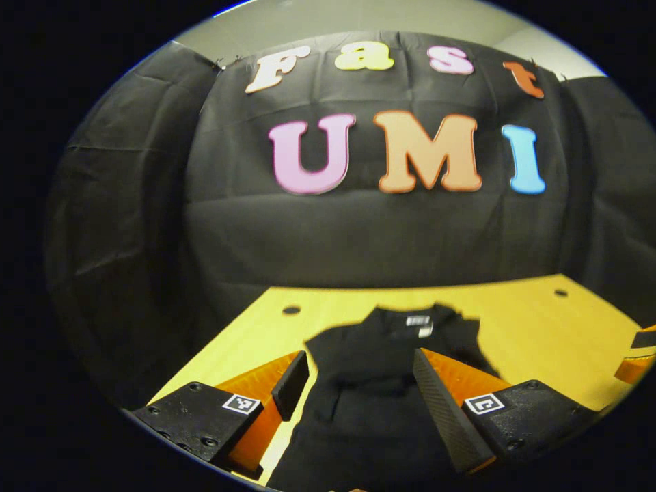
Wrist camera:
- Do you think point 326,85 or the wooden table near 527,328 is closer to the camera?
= wooden table near 527,328
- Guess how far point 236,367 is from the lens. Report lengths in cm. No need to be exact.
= 31
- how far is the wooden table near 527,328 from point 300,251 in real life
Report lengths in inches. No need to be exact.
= 28
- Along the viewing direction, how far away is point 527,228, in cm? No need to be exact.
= 49
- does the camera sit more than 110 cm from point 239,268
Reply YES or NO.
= NO.
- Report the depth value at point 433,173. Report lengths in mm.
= 566
